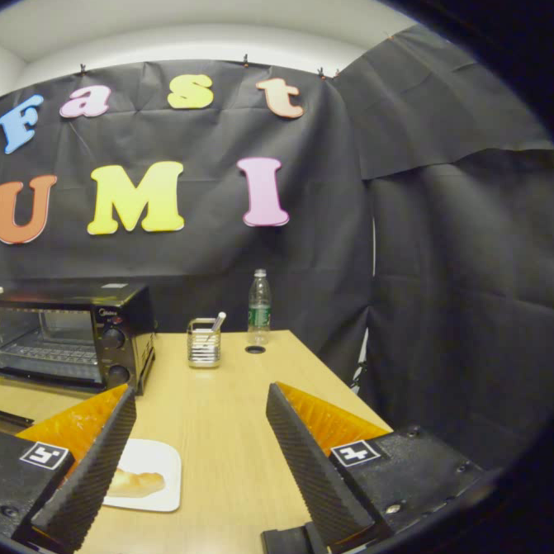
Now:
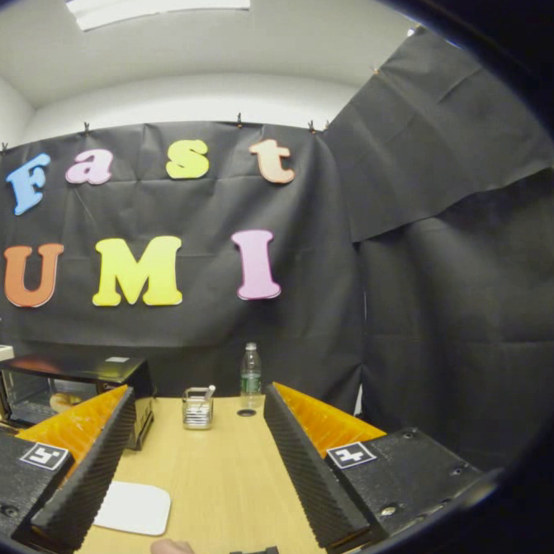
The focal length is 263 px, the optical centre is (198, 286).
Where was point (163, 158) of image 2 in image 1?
[165, 90]
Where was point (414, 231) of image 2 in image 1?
[429, 174]
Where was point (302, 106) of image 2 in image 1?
[311, 56]
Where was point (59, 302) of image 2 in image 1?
[52, 234]
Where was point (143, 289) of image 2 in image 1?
[142, 215]
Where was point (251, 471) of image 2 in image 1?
hidden
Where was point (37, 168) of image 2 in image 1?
[29, 109]
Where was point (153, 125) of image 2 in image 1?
[154, 63]
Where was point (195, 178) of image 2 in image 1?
[198, 108]
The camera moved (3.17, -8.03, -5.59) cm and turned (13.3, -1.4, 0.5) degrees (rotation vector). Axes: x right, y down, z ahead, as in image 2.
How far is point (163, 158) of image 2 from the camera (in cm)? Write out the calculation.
Same point in image 1: (165, 90)
Lens distortion: too large to triangulate
Estimated depth ≈ 112.4 cm
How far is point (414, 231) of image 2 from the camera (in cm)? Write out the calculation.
Same point in image 1: (429, 174)
Lens distortion: too large to triangulate
Estimated depth ≈ 62.1 cm
